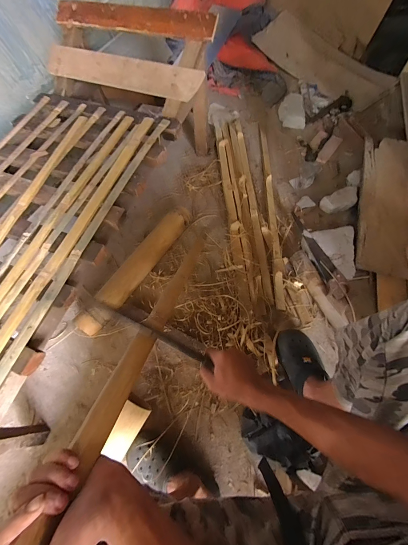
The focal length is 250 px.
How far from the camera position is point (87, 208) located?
735mm

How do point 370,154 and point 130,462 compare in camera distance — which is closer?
point 130,462

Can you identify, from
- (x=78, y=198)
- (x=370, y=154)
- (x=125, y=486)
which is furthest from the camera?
(x=370, y=154)

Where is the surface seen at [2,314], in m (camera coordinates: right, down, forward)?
(-0.496, 0.102, 0.619)

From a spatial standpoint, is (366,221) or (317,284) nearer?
(317,284)

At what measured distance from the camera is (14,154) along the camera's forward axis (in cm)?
87.3

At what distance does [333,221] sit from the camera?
1.026 meters

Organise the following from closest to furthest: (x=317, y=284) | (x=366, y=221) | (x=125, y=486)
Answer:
(x=125, y=486)
(x=317, y=284)
(x=366, y=221)

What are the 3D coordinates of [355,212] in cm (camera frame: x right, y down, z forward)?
(59.3, -23.4, 98.7)

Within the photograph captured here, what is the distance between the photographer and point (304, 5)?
1531 millimetres

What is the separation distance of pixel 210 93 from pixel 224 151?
0.548 m

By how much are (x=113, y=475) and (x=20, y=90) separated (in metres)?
1.512

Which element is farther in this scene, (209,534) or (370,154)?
(370,154)

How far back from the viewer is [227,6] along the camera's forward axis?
1615 millimetres

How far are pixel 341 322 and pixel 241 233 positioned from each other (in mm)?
480

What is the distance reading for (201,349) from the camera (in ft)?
2.685

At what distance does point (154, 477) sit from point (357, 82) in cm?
203.5

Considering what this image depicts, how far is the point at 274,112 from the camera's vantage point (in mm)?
1382

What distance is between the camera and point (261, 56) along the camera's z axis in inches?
62.46

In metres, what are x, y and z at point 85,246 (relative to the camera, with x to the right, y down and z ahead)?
(-0.324, -0.072, 0.687)

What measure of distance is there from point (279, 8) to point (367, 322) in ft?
6.867

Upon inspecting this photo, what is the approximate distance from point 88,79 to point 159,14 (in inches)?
13.56

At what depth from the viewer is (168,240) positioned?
100.6 cm
